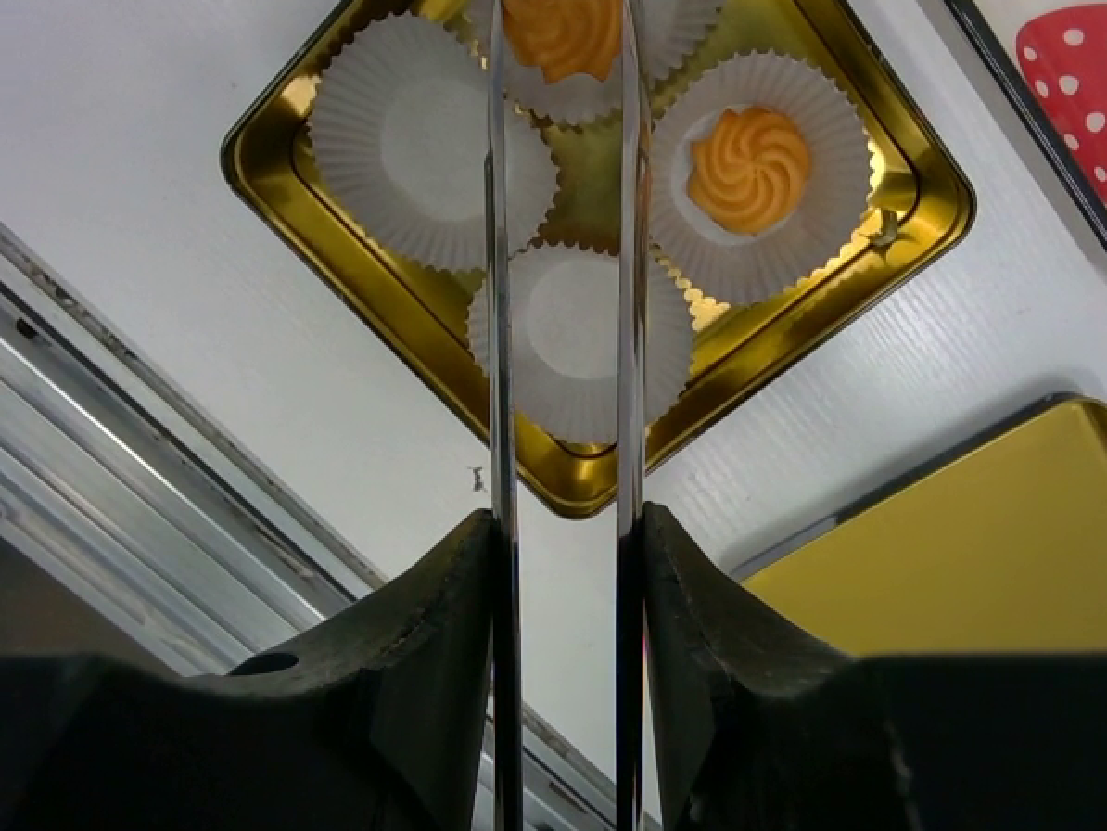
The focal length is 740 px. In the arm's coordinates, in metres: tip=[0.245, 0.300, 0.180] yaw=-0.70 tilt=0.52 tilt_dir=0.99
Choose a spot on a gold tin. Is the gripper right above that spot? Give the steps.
Gold tin: at (788, 13)
Where the gripper would land: (607, 355)
Gap right in the image ≈ 0.061 m
Gap up in the image ≈ 0.114 m
Image right, in the arm's axes = (cos(yaw), sin(yaw)) = (cos(-0.70), sin(-0.70)) = (0.765, -0.644)
Image up, in the arm's axes = (-sin(yaw), cos(yaw)) = (0.644, 0.765)
Move = gap right × image right + gap up × image up = 0.061 × (0.765, -0.644) + 0.114 × (0.644, 0.765) = (0.120, 0.048) m
New position = tip + move = (0.245, 0.300) + (0.120, 0.048) = (0.365, 0.348) m
Distance to move = √(0.120² + 0.048²) = 0.129 m
Lined up (within 0.02 m)? 0.129 ≥ 0.02, so no
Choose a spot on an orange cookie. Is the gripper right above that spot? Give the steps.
Orange cookie: at (751, 166)
Where the gripper would land: (607, 355)
Gap right in the image ≈ 0.050 m
Gap up in the image ≈ 0.067 m
Image right, in the arm's axes = (cos(yaw), sin(yaw)) = (cos(-0.70), sin(-0.70)) = (0.765, -0.644)
Image up, in the arm's axes = (-sin(yaw), cos(yaw)) = (0.644, 0.765)
Move = gap right × image right + gap up × image up = 0.050 × (0.765, -0.644) + 0.067 × (0.644, 0.765) = (0.081, 0.019) m
New position = tip + move = (0.245, 0.300) + (0.081, 0.019) = (0.326, 0.319) m
Distance to move = √(0.081² + 0.019²) = 0.083 m
Lined up (within 0.02 m)? 0.083 ≥ 0.02, so no
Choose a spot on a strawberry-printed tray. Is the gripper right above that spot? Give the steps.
Strawberry-printed tray: at (1085, 51)
Where the gripper would land: (607, 355)
Gap right in the image ≈ 0.158 m
Gap up in the image ≈ 0.101 m
Image right, in the arm's axes = (cos(yaw), sin(yaw)) = (cos(-0.70), sin(-0.70)) = (0.765, -0.644)
Image up, in the arm's axes = (-sin(yaw), cos(yaw)) = (0.644, 0.765)
Move = gap right × image right + gap up × image up = 0.158 × (0.765, -0.644) + 0.101 × (0.644, 0.765) = (0.186, -0.024) m
New position = tip + move = (0.245, 0.300) + (0.186, -0.024) = (0.431, 0.276) m
Distance to move = √(0.186² + (-0.024)²) = 0.188 m
Lined up (within 0.02 m)? 0.188 ≥ 0.02, so no
